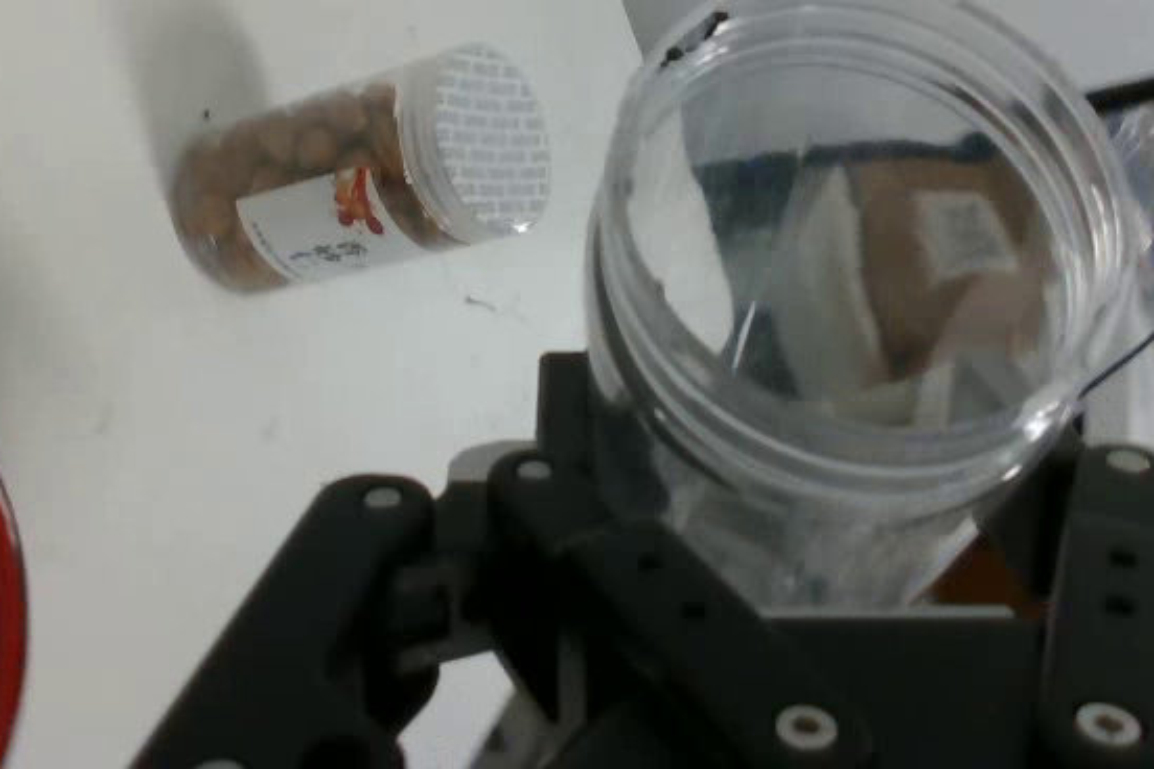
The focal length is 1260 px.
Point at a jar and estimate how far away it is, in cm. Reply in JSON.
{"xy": [419, 157], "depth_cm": 38.9}
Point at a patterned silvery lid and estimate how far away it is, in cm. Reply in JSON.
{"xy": [490, 115], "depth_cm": 41.2}
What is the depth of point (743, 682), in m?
0.098
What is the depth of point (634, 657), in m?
0.106
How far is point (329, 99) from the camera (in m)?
0.420
